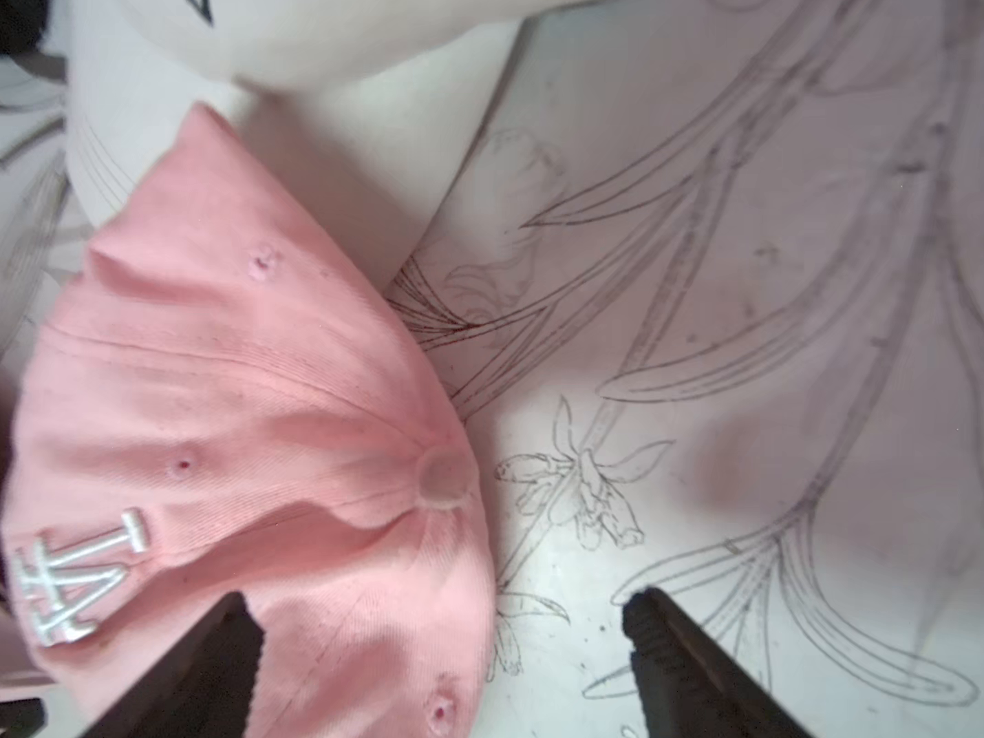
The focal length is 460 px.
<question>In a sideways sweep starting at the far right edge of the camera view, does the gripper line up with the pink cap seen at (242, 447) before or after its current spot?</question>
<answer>After</answer>
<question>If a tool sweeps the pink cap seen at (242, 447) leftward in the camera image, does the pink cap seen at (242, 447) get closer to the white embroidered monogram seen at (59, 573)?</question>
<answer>Yes</answer>
